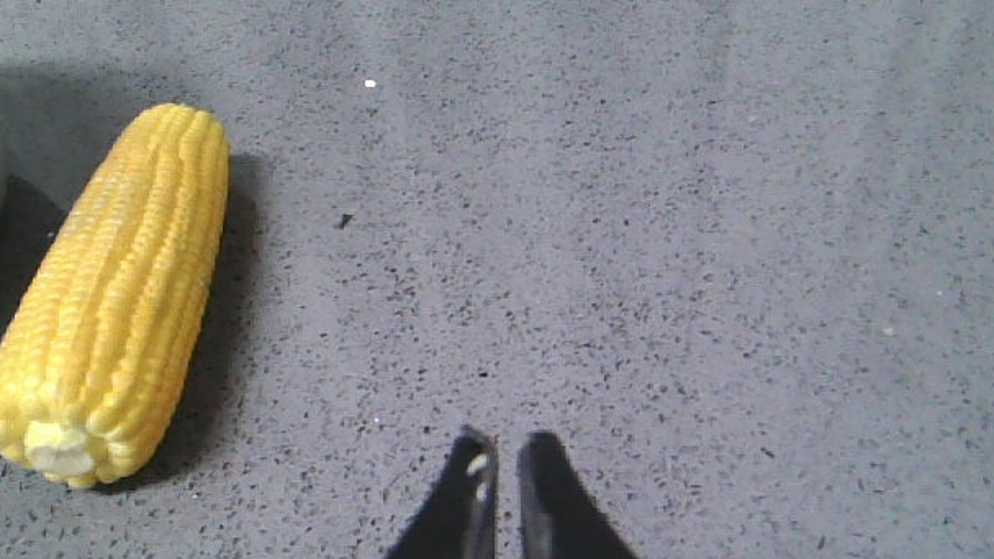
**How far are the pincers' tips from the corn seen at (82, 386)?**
5.8 inches

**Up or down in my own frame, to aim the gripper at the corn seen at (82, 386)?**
down

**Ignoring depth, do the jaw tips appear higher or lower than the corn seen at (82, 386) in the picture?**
lower

